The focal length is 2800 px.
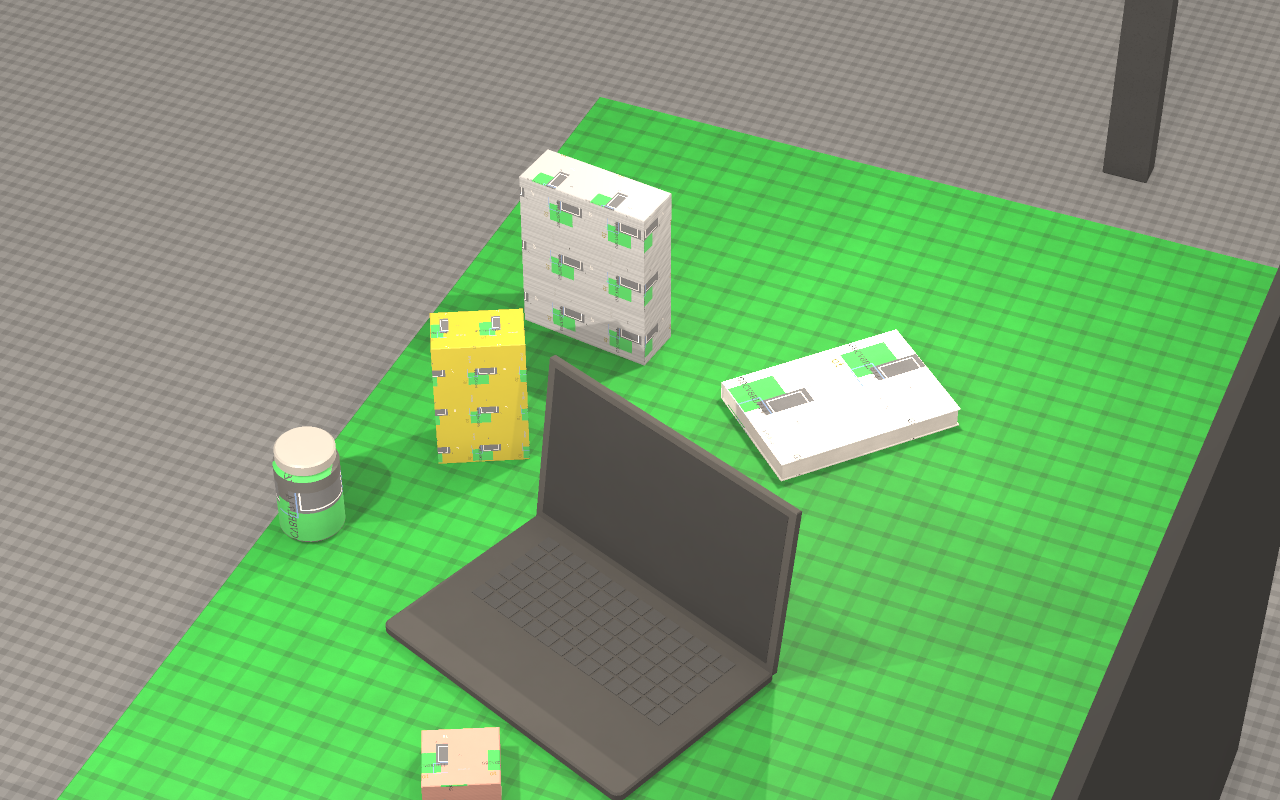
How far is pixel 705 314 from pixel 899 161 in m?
1.667

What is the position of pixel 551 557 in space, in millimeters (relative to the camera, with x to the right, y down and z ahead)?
(-91, 163, 2889)

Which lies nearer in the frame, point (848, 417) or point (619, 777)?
point (619, 777)

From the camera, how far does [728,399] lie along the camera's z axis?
3.080 metres

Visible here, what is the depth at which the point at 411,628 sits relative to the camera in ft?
9.237

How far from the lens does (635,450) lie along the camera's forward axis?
2782 millimetres

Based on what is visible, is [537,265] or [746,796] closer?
[746,796]

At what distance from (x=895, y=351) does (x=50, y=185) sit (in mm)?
2109

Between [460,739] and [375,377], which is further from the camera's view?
[375,377]

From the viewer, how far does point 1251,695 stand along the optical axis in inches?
152.36

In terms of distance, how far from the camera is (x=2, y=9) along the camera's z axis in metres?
5.161

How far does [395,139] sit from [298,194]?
0.720 ft

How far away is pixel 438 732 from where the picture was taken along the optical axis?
8.825ft

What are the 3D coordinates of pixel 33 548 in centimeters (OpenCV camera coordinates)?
(-88.8, 21.8, 409.7)

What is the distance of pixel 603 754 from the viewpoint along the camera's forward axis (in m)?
2.689

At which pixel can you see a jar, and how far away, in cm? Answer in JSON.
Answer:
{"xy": [308, 484], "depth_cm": 286.4}

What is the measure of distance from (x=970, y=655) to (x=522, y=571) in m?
0.465

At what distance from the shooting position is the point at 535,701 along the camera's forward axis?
2741 mm
